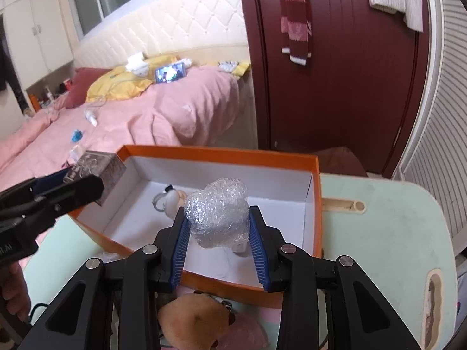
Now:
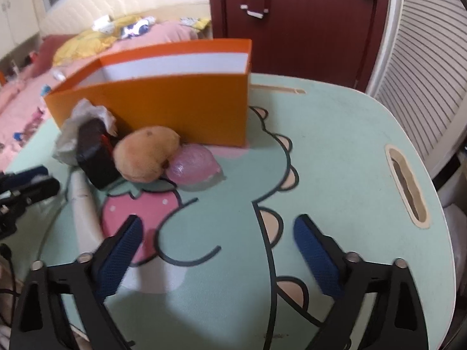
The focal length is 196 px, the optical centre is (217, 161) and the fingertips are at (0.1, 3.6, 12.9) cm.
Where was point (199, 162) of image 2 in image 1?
[248, 341]
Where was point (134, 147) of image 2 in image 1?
[183, 334]
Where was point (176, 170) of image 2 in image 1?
[224, 346]
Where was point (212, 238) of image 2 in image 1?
out of view
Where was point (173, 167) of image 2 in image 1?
[222, 346]
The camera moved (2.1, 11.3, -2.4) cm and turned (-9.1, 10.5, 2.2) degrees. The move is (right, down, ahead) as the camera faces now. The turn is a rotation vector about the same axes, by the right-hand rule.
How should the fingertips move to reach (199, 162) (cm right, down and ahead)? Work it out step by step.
Match in image 1: (248, 341)
Lens distortion: too large to triangulate
Estimated depth ≈ 14.0 cm
Right of the camera = (x − centre x) × depth ÷ focal length = (199 − 217) × 14.0 ÷ 196 = -1.3 cm
Down from the camera = (y − centre y) × depth ÷ focal length = (162 − 161) × 14.0 ÷ 196 = 0.1 cm
Offset = (right, down, depth) − fingertips = (-1.3, 0.1, 14.0) − (0.1, 3.6, 12.9) = (-1.4, -3.5, 1.1) cm
Between the fingers? no
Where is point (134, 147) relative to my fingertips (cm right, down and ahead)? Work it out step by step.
Match in image 1: (183, 334)
Lens distortion: too large to triangulate
Estimated depth ≈ 13.3 cm
Right of the camera ≈ -6.1 cm
Down from the camera ≈ -1.0 cm
Offset = (right, down, depth) − fingertips = (-6.1, -1.0, 13.3) − (0.1, 3.6, 12.9) = (-6.2, -4.6, 0.4) cm
Between the fingers? no
